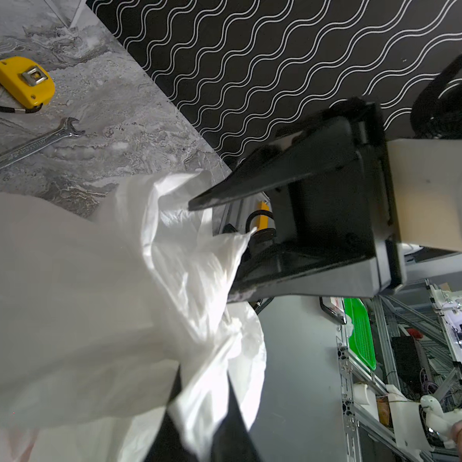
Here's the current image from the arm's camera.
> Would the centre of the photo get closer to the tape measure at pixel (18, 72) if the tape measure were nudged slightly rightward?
yes
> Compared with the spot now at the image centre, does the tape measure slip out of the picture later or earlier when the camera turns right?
earlier
